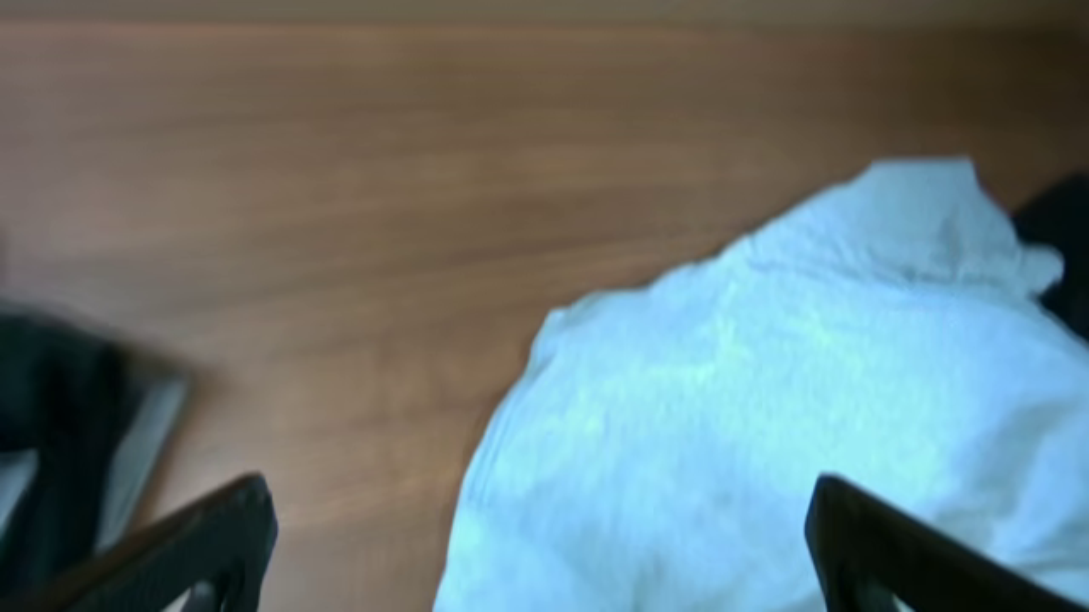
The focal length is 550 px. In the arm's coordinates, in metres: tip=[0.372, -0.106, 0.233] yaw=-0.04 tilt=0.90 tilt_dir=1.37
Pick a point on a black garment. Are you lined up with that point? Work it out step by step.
Black garment: pixel (65, 407)
Spot straight below the gripper: (453, 541)
Gap right in the picture ≈ -0.177 m
Gap up in the picture ≈ 0.049 m
Picture right, in the arm's axes = (cos(yaw), sin(yaw)) = (cos(-0.04), sin(-0.04)) = (0.999, -0.040)
Picture up, in the arm's axes = (-sin(yaw), cos(yaw)) = (0.040, 0.999)
Move = gap right * picture right + gap up * picture up = -0.177 * (0.999, -0.040) + 0.049 * (0.040, 0.999) = (-0.175, 0.056) m
Target = tip + move = (0.372, -0.106) + (-0.175, 0.056) = (0.197, -0.050) m
Distance to move = sqrt((-0.175)^2 + 0.056^2) = 0.184 m
Lined up (within 0.02 m)? 0.184 >= 0.02, so no
